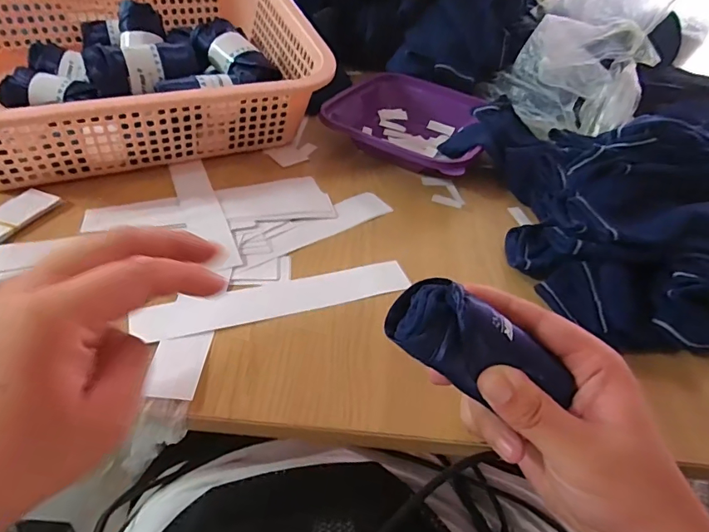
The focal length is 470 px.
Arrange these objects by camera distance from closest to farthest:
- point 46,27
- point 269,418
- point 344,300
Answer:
point 269,418
point 344,300
point 46,27

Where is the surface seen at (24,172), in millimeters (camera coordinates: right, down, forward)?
(-299, -85, 414)

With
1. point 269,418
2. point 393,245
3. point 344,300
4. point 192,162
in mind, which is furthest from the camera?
point 192,162

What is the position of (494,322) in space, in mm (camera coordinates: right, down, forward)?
(70, 28, 235)

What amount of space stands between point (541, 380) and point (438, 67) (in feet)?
1.541

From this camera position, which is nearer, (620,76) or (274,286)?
(274,286)

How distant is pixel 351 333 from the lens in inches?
13.84

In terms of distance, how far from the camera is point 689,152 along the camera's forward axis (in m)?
0.398

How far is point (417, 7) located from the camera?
2.097 ft

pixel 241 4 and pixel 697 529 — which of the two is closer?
pixel 697 529

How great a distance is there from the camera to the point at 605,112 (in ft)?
1.679

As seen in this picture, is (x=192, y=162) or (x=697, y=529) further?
(x=192, y=162)

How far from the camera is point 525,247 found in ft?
1.369

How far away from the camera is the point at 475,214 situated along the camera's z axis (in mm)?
472

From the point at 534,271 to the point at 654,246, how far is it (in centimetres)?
8.6

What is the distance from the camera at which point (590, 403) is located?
0.245 m

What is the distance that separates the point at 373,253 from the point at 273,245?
0.090 metres

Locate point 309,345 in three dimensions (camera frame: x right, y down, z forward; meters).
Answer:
(-0.033, 0.058, 0.343)

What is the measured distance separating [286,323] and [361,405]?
0.086 meters

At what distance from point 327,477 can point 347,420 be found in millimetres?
66

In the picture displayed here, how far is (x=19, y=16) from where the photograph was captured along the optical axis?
0.520 m

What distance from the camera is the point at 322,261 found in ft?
1.333

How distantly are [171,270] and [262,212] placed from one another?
221 mm
